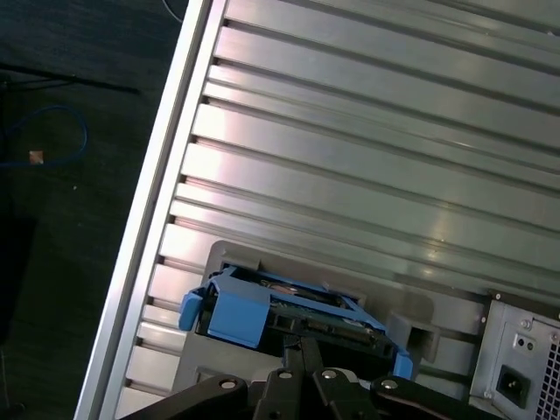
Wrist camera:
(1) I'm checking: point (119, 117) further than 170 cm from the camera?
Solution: No.
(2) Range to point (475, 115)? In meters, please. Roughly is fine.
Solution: ~0.34 m.
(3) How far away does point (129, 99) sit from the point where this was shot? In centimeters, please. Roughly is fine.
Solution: ~115 cm.
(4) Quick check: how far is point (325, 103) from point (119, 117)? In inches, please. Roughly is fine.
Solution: ~40 in.
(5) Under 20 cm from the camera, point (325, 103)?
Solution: No.
